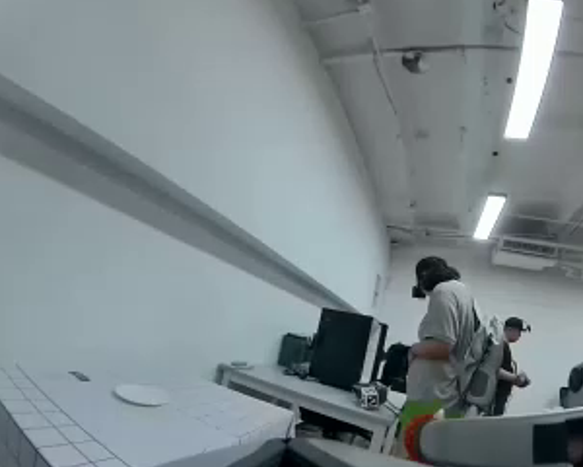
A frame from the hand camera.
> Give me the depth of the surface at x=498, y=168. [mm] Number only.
2529
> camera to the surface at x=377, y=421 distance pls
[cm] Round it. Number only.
114
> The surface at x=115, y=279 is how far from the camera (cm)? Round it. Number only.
93
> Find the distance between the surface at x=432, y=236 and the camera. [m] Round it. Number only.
3.95
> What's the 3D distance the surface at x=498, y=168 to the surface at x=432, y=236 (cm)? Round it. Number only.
157
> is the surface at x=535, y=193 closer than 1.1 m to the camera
Nope
